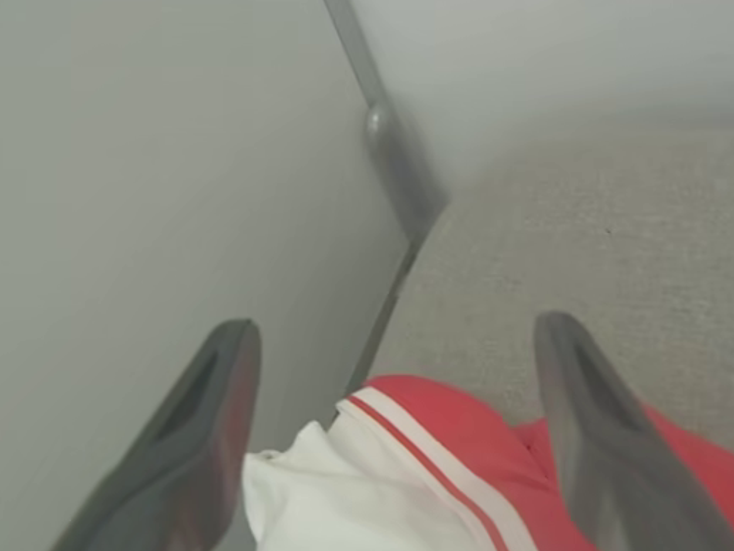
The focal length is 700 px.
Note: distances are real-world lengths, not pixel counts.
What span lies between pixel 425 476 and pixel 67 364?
0.210 meters

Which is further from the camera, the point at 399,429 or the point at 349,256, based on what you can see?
the point at 349,256

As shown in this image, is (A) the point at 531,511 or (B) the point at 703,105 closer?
(A) the point at 531,511

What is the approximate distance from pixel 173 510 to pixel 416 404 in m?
0.214

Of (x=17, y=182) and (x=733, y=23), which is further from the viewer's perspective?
(x=733, y=23)

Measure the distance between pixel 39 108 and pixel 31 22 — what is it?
3.8 cm

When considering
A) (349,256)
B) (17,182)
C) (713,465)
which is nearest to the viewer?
(713,465)

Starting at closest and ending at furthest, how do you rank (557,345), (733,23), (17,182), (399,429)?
(557,345)
(399,429)
(17,182)
(733,23)

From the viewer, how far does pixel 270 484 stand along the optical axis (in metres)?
0.267

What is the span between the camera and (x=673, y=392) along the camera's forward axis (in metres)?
0.279

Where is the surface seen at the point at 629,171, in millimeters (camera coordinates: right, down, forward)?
(145, -58, 373)

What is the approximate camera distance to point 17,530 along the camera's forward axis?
352 millimetres

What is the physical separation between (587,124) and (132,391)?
0.403 m

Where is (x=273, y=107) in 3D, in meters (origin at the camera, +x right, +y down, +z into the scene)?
(-0.063, -0.114, 0.478)

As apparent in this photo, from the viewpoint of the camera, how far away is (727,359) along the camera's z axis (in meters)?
0.279

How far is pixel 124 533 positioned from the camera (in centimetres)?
7.1

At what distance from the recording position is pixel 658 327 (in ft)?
0.989

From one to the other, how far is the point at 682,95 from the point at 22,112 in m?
0.434

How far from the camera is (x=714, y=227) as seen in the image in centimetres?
32.5

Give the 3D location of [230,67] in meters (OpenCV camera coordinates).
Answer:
(-0.083, -0.129, 0.437)

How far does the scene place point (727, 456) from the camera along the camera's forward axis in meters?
0.205

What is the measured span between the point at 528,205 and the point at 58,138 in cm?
24.1

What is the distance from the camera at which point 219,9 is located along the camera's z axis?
421mm
